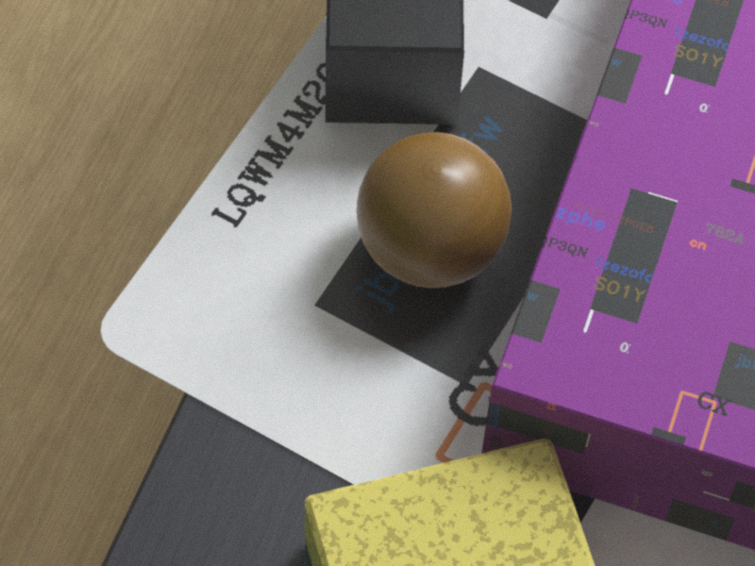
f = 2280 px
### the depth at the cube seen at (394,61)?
85 cm, roughly.

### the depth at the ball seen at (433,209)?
81 cm, roughly.

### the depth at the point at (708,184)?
80 cm, roughly.

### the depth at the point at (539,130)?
89 cm, roughly.

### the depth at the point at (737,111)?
82 cm, roughly.

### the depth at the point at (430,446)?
82 cm, roughly.

